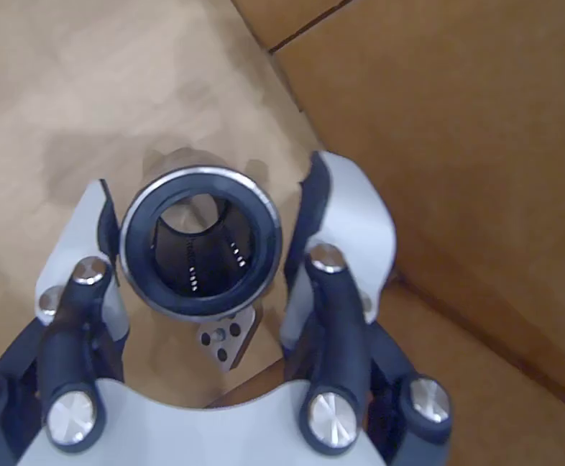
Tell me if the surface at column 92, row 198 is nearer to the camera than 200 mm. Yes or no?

yes

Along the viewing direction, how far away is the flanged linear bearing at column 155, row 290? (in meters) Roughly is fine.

Close to 0.10 m.

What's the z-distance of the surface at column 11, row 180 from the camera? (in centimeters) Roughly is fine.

Depth: 13 cm.

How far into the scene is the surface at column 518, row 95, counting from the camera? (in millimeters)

Somewhere near 70 mm.

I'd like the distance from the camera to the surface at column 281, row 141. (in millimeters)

About 169 mm.

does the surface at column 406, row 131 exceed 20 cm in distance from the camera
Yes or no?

no

